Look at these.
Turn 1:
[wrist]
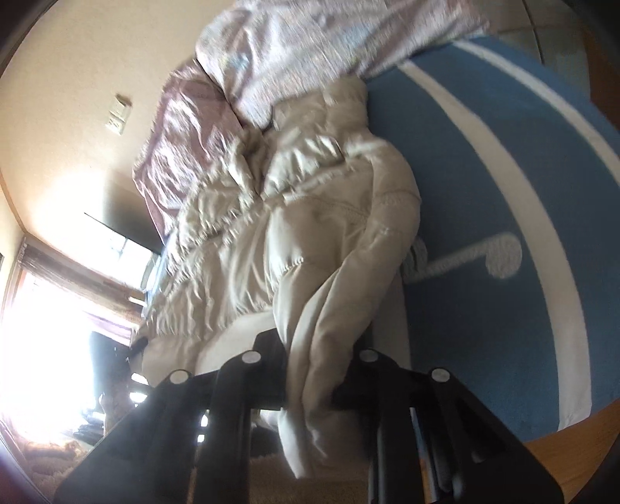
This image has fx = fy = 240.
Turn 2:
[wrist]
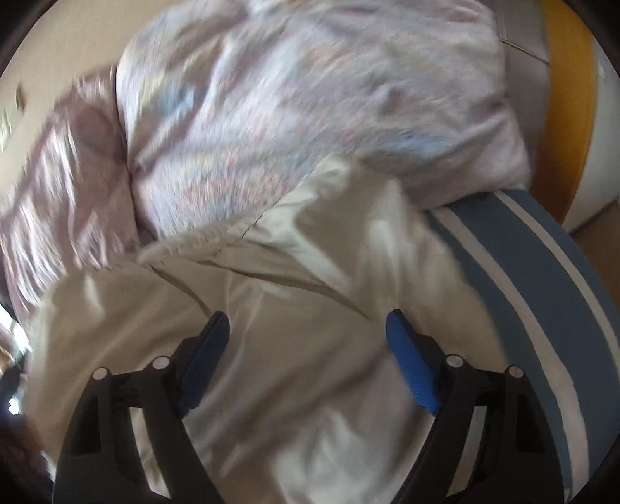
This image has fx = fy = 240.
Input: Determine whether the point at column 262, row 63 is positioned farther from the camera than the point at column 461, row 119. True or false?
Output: false
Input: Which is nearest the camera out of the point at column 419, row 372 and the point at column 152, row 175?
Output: When the point at column 419, row 372 and the point at column 152, row 175 are compared by distance to the camera, the closer is the point at column 419, row 372.
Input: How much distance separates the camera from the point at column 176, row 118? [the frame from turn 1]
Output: The camera is separated from the point at column 176, row 118 by 51 centimeters.
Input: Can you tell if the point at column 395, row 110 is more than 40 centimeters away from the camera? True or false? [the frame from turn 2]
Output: false
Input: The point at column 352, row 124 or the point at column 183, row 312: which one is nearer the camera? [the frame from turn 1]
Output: The nearer to the camera, of the point at column 352, row 124 and the point at column 183, row 312, is the point at column 352, row 124.
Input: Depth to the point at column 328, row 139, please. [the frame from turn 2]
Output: From the lens, the point at column 328, row 139 is about 19 centimeters away.
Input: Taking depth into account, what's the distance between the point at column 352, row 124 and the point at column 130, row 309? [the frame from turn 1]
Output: The distance of the point at column 352, row 124 from the point at column 130, row 309 is about 334 centimeters.
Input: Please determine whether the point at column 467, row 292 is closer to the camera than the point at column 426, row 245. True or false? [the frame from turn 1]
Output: true
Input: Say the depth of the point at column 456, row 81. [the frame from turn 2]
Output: In camera coordinates, the point at column 456, row 81 has a depth of 17 centimeters.
